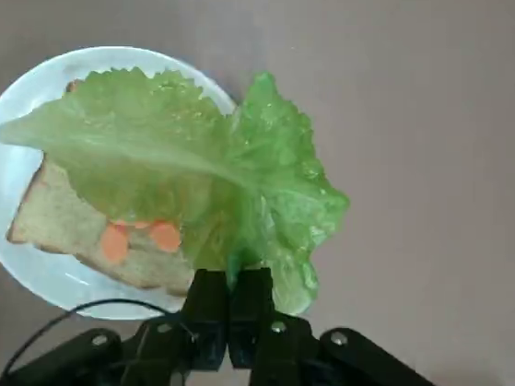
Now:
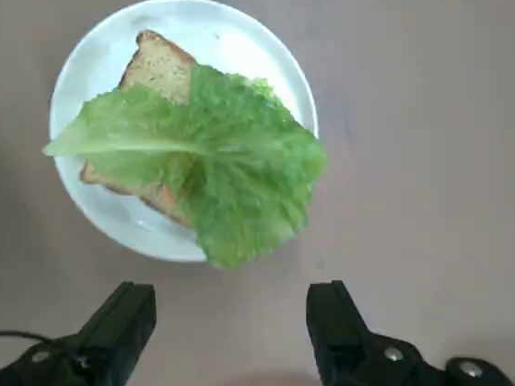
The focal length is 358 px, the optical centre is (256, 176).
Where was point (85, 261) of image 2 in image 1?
[11, 327]
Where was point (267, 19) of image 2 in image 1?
[208, 66]
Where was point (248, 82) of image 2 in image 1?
moved
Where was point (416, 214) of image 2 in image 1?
[369, 258]
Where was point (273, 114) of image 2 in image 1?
moved
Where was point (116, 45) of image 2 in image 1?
[44, 94]
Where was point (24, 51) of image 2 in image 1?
out of view
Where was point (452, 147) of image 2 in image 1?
[401, 190]
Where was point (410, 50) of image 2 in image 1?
[353, 95]
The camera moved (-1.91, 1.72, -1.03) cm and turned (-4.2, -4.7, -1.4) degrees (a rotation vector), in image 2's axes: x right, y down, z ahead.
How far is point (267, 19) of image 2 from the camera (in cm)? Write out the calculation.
In image 1: (208, 66)
Lens distortion: small
With the camera's turn undone = (208, 66) rotated by (4.2, 4.7, 1.4) degrees = (240, 37)
Parallax in x = 240 − 267 = -27 px
Pixels from centre = 240 − 256 = -16 px
Depth = (focal length × move right − pixels from centre × move ahead) / parallax = (358 × (-1.91) − (-16) × (-1.03)) / (-27) = (-683.78 − 16.48) / (-27) = -700.26 / (-27) = 25.9 cm
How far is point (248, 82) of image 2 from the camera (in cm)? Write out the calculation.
In image 1: it moved, so can't triangulate
Estimated depth ≈ 24.3 cm
